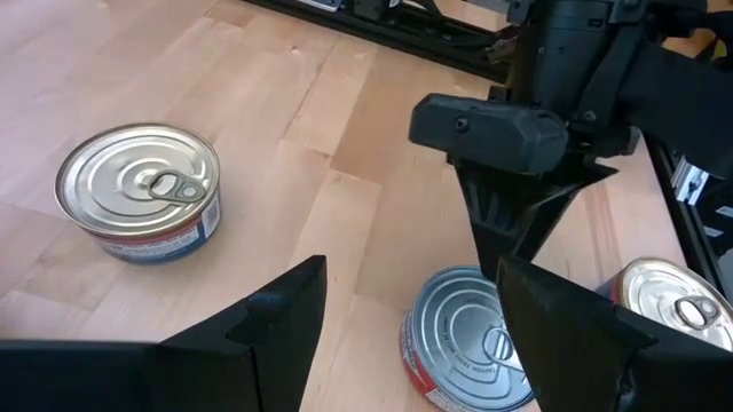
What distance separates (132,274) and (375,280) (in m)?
0.154

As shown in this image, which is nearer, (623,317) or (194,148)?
(623,317)

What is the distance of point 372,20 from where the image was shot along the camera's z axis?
1.397 feet

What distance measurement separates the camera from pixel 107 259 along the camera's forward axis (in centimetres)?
22.8

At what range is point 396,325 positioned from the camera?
244 mm

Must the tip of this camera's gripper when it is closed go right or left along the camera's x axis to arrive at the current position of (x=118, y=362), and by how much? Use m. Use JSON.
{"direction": "left", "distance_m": 0.034}

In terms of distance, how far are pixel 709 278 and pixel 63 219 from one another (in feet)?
1.643

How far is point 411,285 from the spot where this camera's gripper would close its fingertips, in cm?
15.8

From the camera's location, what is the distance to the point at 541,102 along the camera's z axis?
0.166m

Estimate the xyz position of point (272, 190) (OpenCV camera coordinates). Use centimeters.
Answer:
(-7.5, -1.5, 28.3)

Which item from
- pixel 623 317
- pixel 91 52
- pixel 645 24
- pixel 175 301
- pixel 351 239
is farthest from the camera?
pixel 91 52

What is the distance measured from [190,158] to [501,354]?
0.220m

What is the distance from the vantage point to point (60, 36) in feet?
1.083

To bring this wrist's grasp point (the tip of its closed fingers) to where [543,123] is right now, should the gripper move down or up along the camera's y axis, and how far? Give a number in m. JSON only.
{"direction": "up", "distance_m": 0.052}

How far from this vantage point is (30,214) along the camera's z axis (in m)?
0.234

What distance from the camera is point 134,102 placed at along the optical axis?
0.305 metres

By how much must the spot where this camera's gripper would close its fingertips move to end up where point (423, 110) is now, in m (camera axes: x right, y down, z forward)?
(0.011, -0.059, 0.038)

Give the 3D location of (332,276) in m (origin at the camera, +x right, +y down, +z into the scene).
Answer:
(-0.026, 0.045, 0.254)

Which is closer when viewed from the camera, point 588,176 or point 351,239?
point 588,176

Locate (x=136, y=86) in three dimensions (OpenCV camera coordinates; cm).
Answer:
(-20.1, -10.7, 31.6)

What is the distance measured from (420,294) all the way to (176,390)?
0.612 feet

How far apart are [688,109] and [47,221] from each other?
34.2cm

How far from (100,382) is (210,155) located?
0.224m

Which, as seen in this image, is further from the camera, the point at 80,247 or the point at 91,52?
the point at 91,52

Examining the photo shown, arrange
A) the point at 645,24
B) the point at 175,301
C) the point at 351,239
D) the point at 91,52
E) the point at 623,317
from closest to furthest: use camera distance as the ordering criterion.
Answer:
1. the point at 623,317
2. the point at 645,24
3. the point at 175,301
4. the point at 351,239
5. the point at 91,52

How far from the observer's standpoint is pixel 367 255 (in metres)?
0.268

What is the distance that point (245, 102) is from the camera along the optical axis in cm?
33.2
